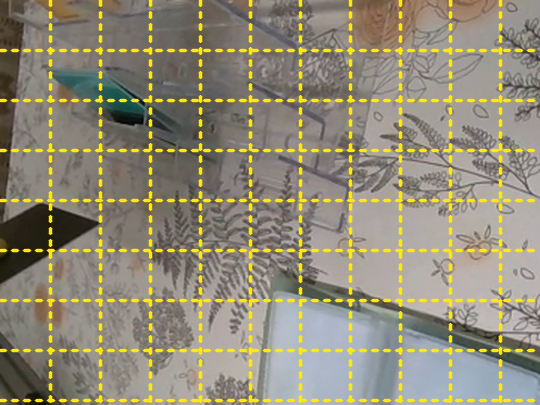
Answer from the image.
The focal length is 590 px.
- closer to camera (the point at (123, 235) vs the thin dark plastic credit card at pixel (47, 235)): thin dark plastic credit card at pixel (47, 235)
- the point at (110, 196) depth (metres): 0.444
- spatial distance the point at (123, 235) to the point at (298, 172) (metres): 0.186
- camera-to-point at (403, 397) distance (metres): 0.223
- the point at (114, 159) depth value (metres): 0.439
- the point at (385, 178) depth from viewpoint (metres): 0.245
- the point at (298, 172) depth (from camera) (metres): 0.285
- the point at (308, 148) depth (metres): 0.281
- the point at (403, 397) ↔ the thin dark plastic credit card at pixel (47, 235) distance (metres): 0.183
